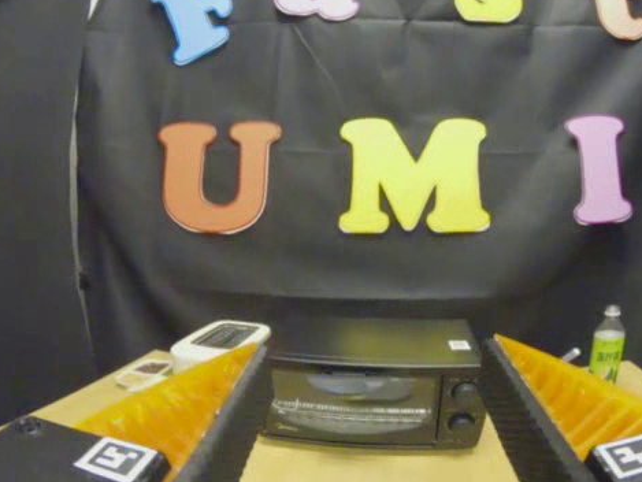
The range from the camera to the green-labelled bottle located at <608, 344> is 67 cm.
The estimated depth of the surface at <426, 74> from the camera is 105 cm.
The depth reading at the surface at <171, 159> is 111 cm.
